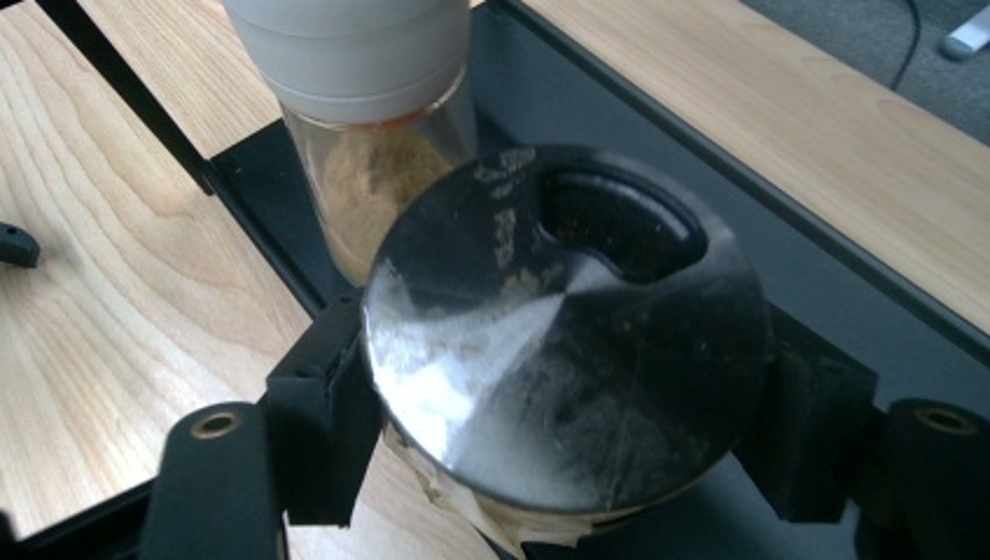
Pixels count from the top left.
**Question:** What's the actual width across the black-lidded jar (mm)?
**Answer:** Approximately 56mm

